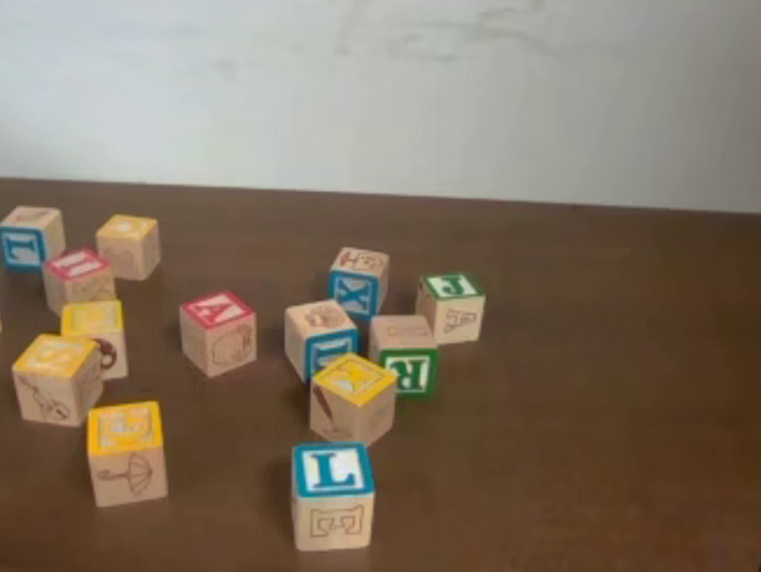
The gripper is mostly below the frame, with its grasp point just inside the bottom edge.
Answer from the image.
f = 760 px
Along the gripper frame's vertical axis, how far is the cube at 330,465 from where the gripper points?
The up/down move of the end effector in its own frame that lines it up with the cube at 330,465 is 12.7 cm down.
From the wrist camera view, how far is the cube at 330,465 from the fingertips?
About 21.9 cm.
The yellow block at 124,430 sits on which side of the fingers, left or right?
I'm going with left.
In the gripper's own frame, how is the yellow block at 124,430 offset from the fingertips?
Move 8.8 cm to the left, 12.2 cm down and 19.6 cm forward.
